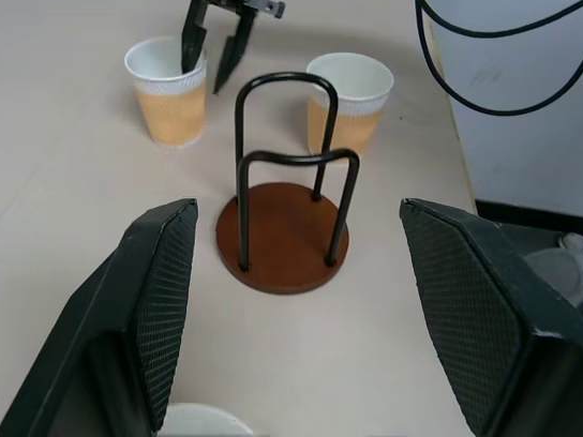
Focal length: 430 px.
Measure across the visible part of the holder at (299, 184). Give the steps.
Physical span: about 7.0 cm
Endpoints: (237, 176), (352, 191)
Apparent span = sqrt((352 - 237)^2 + (191 - 176)^2) = 116 px
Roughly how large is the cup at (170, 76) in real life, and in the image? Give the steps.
Physical span: about 10.2 cm
Endpoints: (157, 38), (194, 141)
Apparent span = sqrt((194 - 157)^2 + (141 - 38)^2) = 109 px
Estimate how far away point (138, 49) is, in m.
0.379
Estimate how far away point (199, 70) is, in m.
0.361
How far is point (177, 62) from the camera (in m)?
0.397
